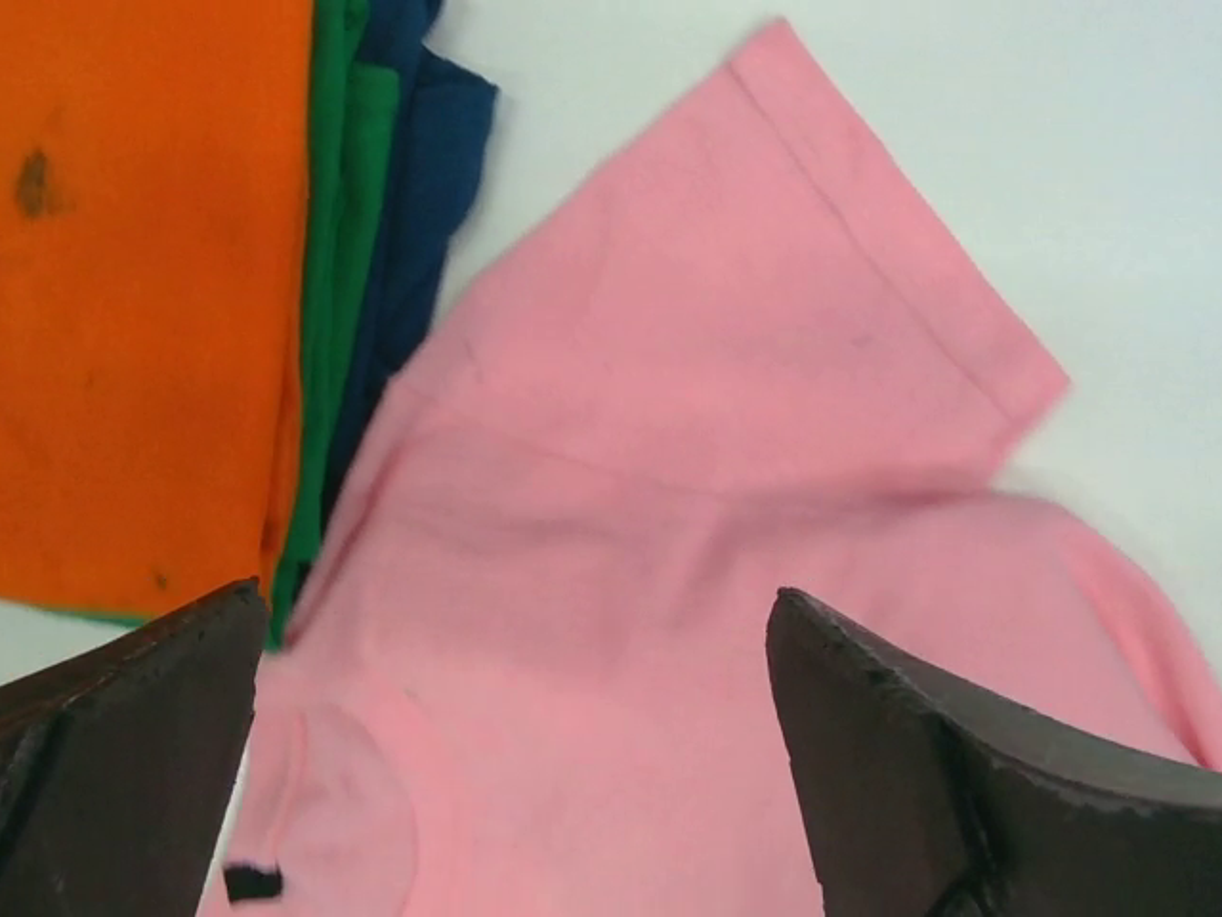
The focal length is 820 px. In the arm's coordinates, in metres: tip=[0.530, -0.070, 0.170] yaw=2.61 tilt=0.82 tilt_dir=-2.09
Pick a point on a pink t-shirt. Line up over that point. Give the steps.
Pink t-shirt: at (707, 411)
Spot straight below the gripper: (537, 524)
Error right in the picture ≈ 0.060 m
Error up in the picture ≈ 0.041 m
Picture right, in the arm's axes = (cos(yaw), sin(yaw)) = (cos(2.61), sin(2.61)) = (-0.862, 0.507)
Picture up, in the arm's axes = (-sin(yaw), cos(yaw)) = (-0.507, -0.862)
Move = error right × picture right + error up × picture up = 0.060 × (-0.862, 0.507) + 0.041 × (-0.507, -0.862) = (-0.073, -0.005) m
Target = tip + move = (0.530, -0.070) + (-0.073, -0.005) = (0.457, -0.075) m
Length of the move = √((-0.073)² + (-0.005)²) = 0.073 m
Lined up before the move (within 0.02 m)? 0.073 ≥ 0.02, so no
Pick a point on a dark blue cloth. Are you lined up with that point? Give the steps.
Dark blue cloth: at (443, 115)
Spot straight below the gripper: (537, 524)
Error right in the picture ≈ -0.031 m
Error up in the picture ≈ 0.136 m
Picture right, in the arm's axes = (cos(yaw), sin(yaw)) = (cos(2.61), sin(2.61)) = (-0.862, 0.507)
Picture up, in the arm's axes = (-sin(yaw), cos(yaw)) = (-0.507, -0.862)
Move = error right × picture right + error up × picture up = -0.031 × (-0.862, 0.507) + 0.136 × (-0.507, -0.862) = (-0.042, -0.133) m
Target = tip + move = (0.530, -0.070) + (-0.042, -0.133) = (0.488, -0.203) m
Length of the move = √((-0.042)² + (-0.133)²) = 0.139 m
Lined up (within 0.02 m)? 0.139 ≥ 0.02, so no
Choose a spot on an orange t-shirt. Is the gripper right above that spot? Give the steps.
Orange t-shirt: at (21, 163)
Spot straight below the gripper: (537, 524)
Error right in the picture ≈ -0.130 m
Error up in the picture ≈ 0.100 m
Picture right, in the arm's axes = (cos(yaw), sin(yaw)) = (cos(2.61), sin(2.61)) = (-0.862, 0.507)
Picture up, in the arm's axes = (-sin(yaw), cos(yaw)) = (-0.507, -0.862)
Move = error right × picture right + error up × picture up = -0.130 × (-0.862, 0.507) + 0.100 × (-0.507, -0.862) = (0.061, -0.152) m
Target = tip + move = (0.530, -0.070) + (0.061, -0.152) = (0.591, -0.222) m
Length of the move = √(0.061² + (-0.152)²) = 0.164 m
Lined up (within 0.02 m)? 0.164 ≥ 0.02, so no
